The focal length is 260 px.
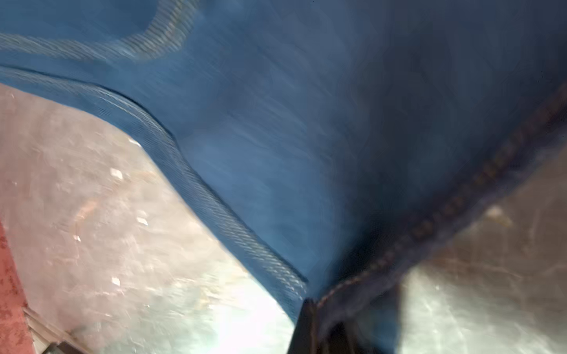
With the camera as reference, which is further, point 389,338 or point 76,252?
point 76,252

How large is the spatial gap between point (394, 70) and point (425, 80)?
0.035 ft

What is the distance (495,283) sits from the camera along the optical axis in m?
0.089

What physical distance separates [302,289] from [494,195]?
10.1cm

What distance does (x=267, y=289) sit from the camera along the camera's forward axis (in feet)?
0.529

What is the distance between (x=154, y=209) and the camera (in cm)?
21.7

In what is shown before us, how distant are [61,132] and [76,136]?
35 mm

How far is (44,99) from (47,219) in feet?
0.520

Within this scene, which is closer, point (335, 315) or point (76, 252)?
point (335, 315)

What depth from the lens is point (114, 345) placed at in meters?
0.339

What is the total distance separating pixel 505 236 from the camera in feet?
0.274

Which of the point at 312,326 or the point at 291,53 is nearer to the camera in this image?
the point at 312,326

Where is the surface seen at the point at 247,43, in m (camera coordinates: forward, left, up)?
(0.108, 0.014, 0.052)

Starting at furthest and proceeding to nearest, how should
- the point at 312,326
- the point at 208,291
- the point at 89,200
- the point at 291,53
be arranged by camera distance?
the point at 89,200, the point at 208,291, the point at 291,53, the point at 312,326

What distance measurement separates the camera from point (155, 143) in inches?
7.54

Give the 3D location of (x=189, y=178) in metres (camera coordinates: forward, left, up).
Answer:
(0.179, 0.059, 0.000)

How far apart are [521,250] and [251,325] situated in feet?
0.504

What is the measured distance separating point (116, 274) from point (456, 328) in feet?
0.981

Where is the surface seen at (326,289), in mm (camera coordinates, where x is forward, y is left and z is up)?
(134, -23, -52)

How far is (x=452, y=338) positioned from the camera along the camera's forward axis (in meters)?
0.103

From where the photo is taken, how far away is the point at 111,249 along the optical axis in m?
0.281

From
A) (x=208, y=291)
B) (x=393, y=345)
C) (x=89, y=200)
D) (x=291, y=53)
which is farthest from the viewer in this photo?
(x=89, y=200)

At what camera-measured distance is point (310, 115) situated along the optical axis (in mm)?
103
